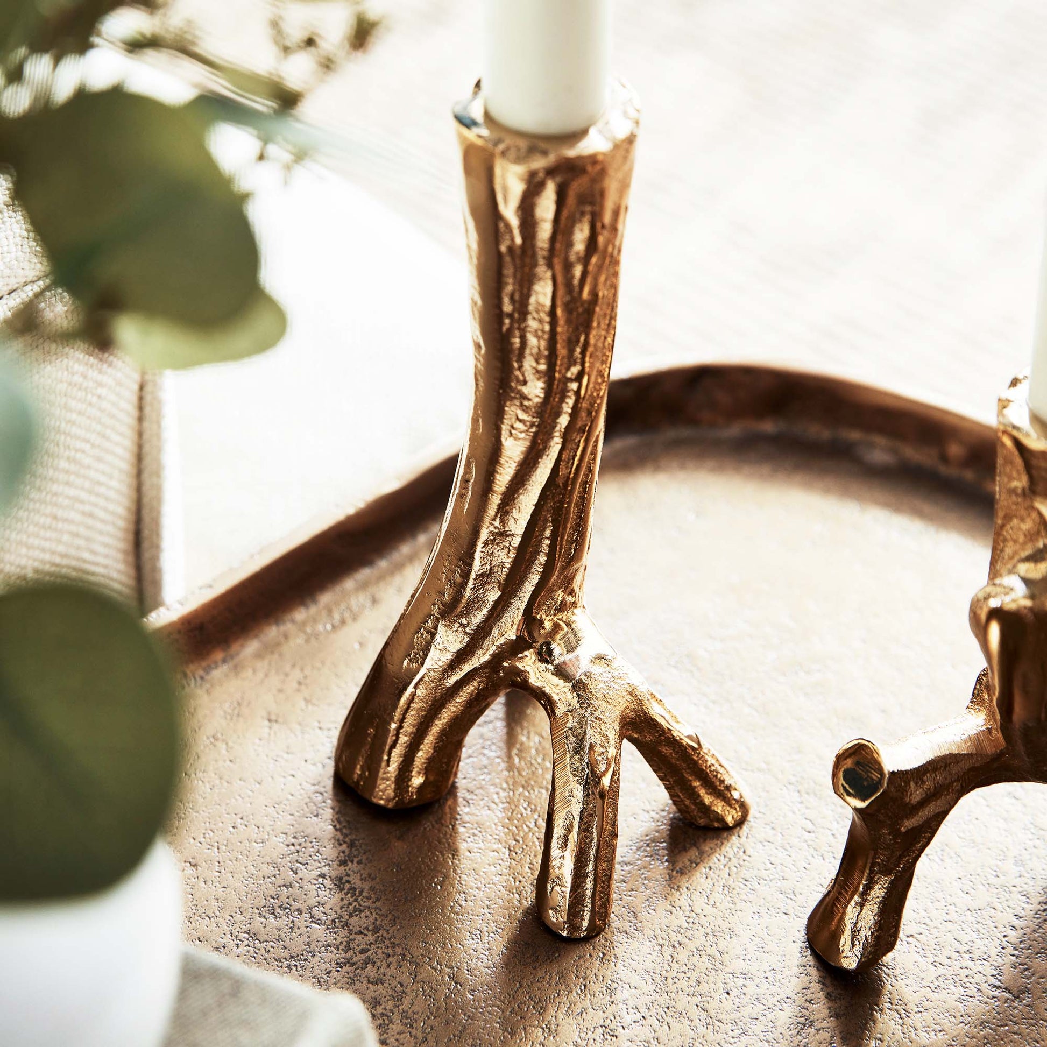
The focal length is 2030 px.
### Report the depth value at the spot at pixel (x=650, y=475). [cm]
50.9 cm

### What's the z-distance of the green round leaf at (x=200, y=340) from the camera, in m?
0.271 m

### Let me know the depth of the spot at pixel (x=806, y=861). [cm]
41.2 cm

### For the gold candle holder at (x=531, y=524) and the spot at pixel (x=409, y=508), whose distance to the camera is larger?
the spot at pixel (x=409, y=508)

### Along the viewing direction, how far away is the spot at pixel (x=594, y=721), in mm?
394 mm

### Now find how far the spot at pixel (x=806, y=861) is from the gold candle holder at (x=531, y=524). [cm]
9.2 cm

